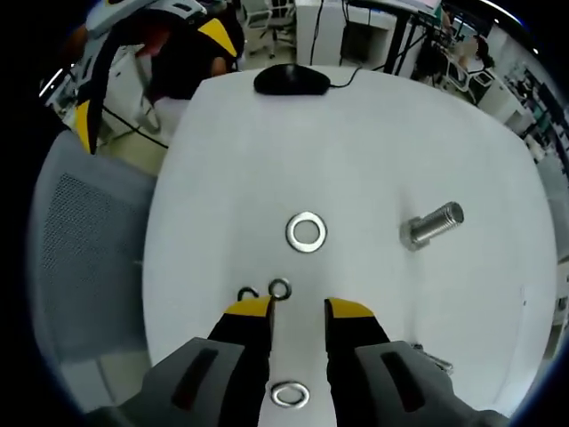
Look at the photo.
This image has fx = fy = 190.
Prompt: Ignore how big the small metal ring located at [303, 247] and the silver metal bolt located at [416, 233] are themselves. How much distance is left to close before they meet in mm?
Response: About 70 millimetres

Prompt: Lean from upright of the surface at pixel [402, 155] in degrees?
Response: About 90°

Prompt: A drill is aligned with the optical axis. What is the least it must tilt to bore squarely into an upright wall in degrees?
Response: About 69°

